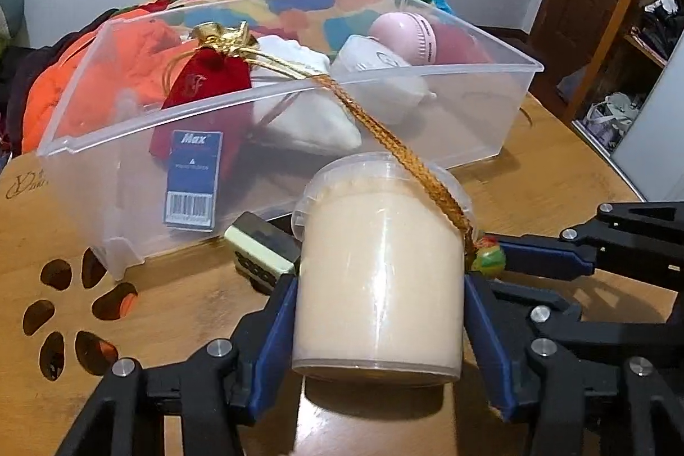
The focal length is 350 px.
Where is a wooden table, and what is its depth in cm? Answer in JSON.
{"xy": [169, 312], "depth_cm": 12.2}
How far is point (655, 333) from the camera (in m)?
0.079
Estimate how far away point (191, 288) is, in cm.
13.2
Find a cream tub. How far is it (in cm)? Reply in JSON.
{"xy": [379, 273], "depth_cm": 9.2}
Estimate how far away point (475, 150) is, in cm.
21.5
